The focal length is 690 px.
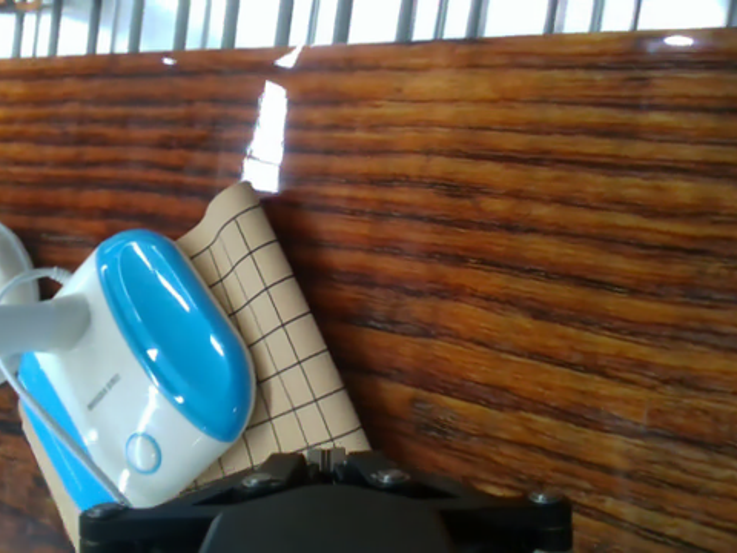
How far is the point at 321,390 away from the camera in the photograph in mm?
377

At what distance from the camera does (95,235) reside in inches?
18.93

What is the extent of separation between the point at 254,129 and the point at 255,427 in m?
0.182

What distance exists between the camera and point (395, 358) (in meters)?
0.384

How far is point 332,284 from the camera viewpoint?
0.401 metres

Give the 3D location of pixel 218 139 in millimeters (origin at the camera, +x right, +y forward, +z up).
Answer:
(-95, 435, 87)

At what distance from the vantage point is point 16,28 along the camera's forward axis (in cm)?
51.7

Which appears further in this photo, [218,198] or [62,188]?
[62,188]

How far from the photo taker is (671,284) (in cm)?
32.5

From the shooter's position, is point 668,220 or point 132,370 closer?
point 668,220

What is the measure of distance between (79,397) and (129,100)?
0.657 ft

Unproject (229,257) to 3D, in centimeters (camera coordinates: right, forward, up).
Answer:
(-8.2, 40.6, 1.1)

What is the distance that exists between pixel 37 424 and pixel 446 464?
28.3 cm

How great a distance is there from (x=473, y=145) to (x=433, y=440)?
158 mm

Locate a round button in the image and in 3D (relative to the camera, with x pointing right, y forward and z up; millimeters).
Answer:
(145, 453), at (-135, 416, -107)

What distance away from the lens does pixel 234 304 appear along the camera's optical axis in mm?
421

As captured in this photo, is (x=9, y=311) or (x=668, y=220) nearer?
(x=668, y=220)

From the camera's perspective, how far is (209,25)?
43.8cm
